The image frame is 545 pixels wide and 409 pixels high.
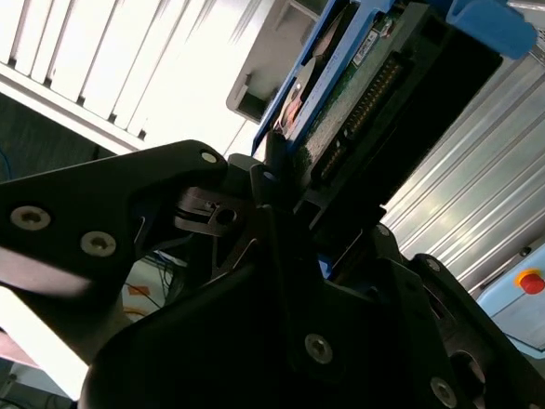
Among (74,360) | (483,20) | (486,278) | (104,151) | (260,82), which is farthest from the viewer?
(104,151)

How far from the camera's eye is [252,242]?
97 mm

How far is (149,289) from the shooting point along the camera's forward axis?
1.514 m

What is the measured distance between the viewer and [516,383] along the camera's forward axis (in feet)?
0.293

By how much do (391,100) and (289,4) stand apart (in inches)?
11.33

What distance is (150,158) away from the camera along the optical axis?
0.100 metres

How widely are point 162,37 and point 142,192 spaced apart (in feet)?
1.204

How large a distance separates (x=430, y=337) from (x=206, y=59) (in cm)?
39.5

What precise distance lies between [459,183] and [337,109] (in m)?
0.433

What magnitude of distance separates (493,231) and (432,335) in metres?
0.530

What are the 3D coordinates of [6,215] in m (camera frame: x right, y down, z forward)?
(-0.050, 0.002, 0.068)

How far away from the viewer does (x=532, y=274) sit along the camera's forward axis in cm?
51.1

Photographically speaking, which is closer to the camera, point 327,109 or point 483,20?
point 483,20

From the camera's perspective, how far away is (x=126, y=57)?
0.409 metres

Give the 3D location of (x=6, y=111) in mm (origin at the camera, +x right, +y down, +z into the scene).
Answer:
(-909, -319, 1252)

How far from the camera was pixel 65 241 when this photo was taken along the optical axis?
2.74 inches

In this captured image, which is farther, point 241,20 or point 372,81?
point 241,20

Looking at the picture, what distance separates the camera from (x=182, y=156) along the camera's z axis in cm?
10.7

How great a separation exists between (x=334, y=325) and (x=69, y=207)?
0.195 ft

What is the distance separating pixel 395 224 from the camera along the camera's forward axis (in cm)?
52.5

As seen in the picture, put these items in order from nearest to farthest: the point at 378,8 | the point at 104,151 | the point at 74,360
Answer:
the point at 74,360 < the point at 378,8 < the point at 104,151

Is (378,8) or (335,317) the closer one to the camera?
(335,317)

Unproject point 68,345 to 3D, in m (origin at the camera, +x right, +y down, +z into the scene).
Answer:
(-0.035, 0.024, 0.064)
